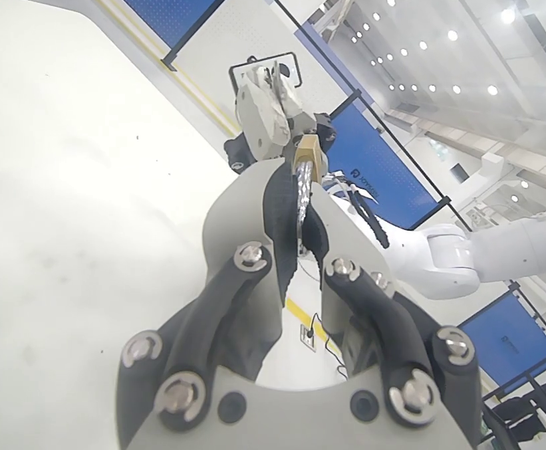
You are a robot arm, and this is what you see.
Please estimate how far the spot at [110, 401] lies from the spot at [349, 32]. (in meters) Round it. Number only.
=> 8.8
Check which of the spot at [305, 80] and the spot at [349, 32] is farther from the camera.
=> spot at [349, 32]
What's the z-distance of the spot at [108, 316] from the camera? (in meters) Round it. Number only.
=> 0.3
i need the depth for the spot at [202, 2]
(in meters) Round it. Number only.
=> 2.5
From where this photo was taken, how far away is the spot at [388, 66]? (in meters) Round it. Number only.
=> 7.4
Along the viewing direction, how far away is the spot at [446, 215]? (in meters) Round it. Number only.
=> 3.2
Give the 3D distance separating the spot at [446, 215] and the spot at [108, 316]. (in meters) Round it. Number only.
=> 3.5
